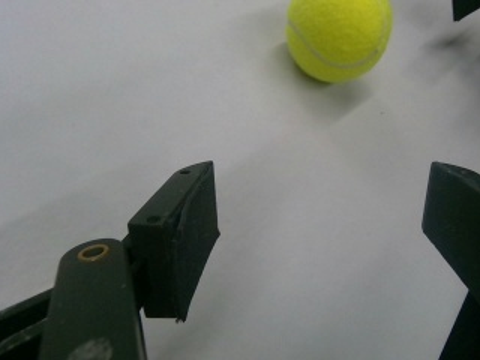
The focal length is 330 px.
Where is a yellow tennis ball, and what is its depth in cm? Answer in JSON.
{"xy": [338, 29], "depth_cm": 17.9}
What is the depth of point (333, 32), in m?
0.180
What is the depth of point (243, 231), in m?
0.163
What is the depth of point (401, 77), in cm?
27.1
